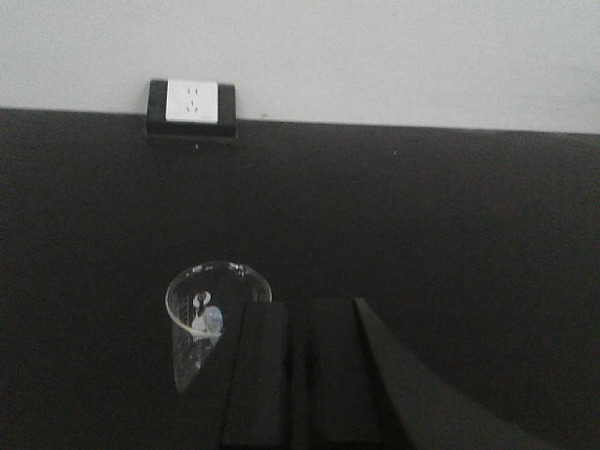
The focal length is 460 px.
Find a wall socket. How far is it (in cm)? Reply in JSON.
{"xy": [192, 100], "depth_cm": 78.8}
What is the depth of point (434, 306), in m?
0.482
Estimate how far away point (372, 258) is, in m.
0.541
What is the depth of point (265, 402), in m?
0.079
